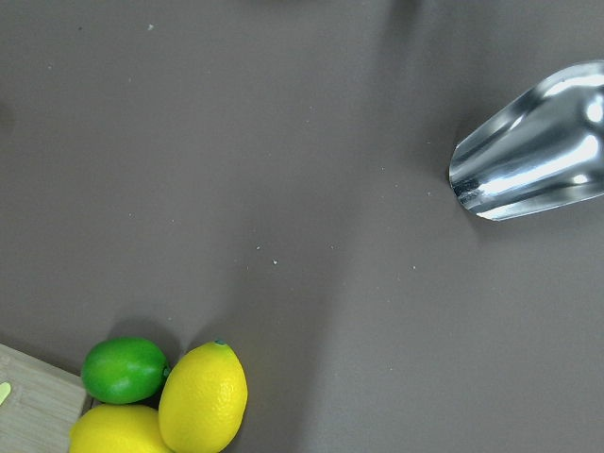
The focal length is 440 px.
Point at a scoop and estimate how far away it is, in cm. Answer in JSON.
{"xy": [533, 159], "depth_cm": 33.9}
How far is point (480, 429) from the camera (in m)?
0.36
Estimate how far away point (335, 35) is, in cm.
38.4
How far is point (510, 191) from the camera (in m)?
0.35
